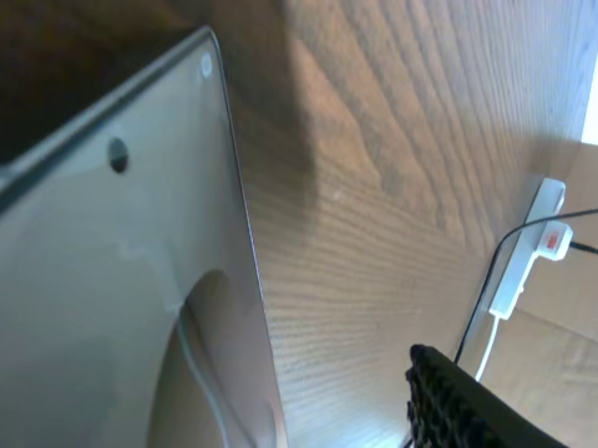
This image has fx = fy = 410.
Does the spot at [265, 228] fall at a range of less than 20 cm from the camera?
yes
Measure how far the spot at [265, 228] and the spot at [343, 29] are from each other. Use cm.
5.6 cm
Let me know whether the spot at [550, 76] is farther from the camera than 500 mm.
no
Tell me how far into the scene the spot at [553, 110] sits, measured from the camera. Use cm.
43.2 cm
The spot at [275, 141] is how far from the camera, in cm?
10.0 cm
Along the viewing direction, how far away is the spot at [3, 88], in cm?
5.4 cm
